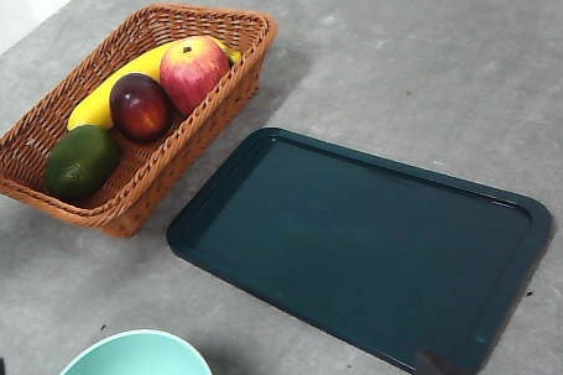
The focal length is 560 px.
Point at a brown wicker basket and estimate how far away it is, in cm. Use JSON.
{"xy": [176, 168], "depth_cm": 51.0}
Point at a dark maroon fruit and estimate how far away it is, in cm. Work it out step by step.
Pixel: (139, 105)
Opposite edges: (119, 129), (161, 86)
Apparent size = √((161 − 119)² + (129 − 86)²) = 60 px
Real size ≈ 5.9 cm
Distance from the camera = focal length × real size ÷ apparent size = 560 × 5.9 ÷ 60 = 55.1 cm
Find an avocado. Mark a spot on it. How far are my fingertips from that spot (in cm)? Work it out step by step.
Where the fingertips would meet: at (213, 369), depth ≈ 12.3 cm
Avocado: at (82, 162), depth ≈ 52.6 cm
Ahead = object depth − fingertip depth = 52.6 − 12.3 = 40.3 cm
Right of the fingertips ≈ -12.0 cm
Down from the fingertips ≈ -9.9 cm
Straight-line distance = √(ahead² + right² + down²) = √(40.3² + (-12.0)² + (-9.9)²) = 43.2 cm
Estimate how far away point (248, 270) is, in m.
0.44
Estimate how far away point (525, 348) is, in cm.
35.2
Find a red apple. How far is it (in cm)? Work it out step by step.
Pixel: (193, 71)
Opposite edges: (167, 94), (217, 41)
Apparent size = √((217 − 167)² + (94 − 41)²) = 73 px
Real size ≈ 6.9 cm
Distance from the camera = focal length × real size ÷ apparent size = 560 × 6.9 ÷ 73 = 52.9 cm
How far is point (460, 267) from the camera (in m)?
0.39
